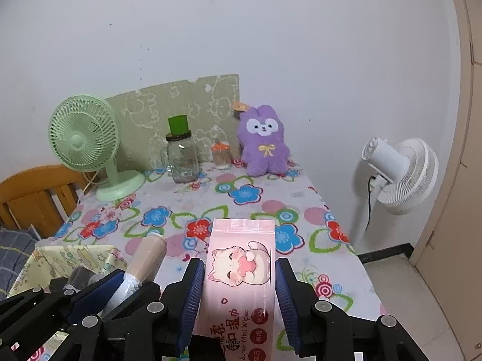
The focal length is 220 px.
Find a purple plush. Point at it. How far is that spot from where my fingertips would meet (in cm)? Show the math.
Where the fingertips would meet: at (240, 269), depth ≈ 12.9 cm
Purple plush: at (261, 129), depth ≈ 59.5 cm
Ahead = object depth - fingertip depth = 59.5 - 12.9 = 46.6 cm
Right of the fingertips ≈ 6.3 cm
Down from the fingertips ≈ -25.7 cm
Total distance = √(ahead² + right² + down²) = √(46.6² + 6.3² + (-25.7)²) = 53.6 cm
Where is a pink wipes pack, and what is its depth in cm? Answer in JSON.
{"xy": [237, 305], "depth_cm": 10.8}
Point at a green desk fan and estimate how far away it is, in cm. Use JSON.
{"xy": [84, 136], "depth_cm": 42.7}
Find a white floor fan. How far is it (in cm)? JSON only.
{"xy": [407, 168], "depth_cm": 56.5}
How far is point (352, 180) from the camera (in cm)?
82.6
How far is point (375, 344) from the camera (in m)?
0.06
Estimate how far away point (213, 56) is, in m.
0.55
